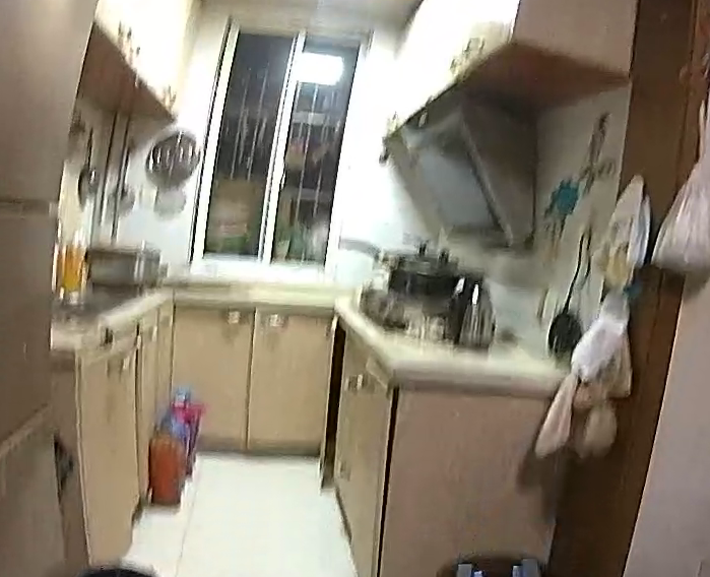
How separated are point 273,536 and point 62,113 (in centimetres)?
174.8

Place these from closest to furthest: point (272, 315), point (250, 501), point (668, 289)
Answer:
point (668, 289)
point (250, 501)
point (272, 315)

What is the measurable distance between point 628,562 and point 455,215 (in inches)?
65.43

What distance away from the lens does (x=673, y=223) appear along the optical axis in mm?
1269

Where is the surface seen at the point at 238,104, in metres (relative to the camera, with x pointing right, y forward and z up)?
(-0.685, 3.407, 1.049)

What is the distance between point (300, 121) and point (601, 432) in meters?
2.629

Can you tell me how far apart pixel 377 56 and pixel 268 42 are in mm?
625

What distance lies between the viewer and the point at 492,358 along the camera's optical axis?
1.841m

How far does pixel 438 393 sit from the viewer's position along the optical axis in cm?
157.2

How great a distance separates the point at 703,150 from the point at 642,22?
486 millimetres

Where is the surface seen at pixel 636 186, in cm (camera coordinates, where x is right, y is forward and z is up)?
(68.6, 144.9, 27.9)

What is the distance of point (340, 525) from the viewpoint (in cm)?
234.3

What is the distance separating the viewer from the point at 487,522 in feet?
5.382

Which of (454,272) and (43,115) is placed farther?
(454,272)

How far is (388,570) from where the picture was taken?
1.619m

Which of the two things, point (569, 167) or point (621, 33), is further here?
point (569, 167)

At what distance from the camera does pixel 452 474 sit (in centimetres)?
160.3

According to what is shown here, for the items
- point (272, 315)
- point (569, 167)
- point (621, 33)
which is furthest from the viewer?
point (272, 315)

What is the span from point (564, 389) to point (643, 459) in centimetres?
26.8

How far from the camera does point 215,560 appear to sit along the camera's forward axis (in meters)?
2.006

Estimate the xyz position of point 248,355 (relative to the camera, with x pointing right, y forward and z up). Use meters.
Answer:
(-0.517, 2.983, -0.304)

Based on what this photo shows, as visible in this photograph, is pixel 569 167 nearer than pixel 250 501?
Yes

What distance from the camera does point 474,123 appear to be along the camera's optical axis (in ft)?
7.160
